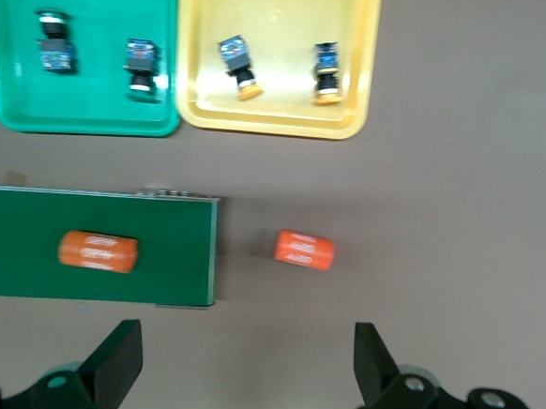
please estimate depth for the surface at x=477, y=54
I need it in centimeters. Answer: 52.1 centimeters
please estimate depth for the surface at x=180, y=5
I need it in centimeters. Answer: 47.4 centimeters
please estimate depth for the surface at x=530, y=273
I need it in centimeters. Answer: 59.2 centimeters
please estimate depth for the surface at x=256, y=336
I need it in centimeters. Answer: 60.0 centimeters
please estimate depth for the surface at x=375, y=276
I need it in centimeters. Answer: 58.5 centimeters
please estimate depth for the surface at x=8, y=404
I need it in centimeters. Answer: 10.4 centimeters
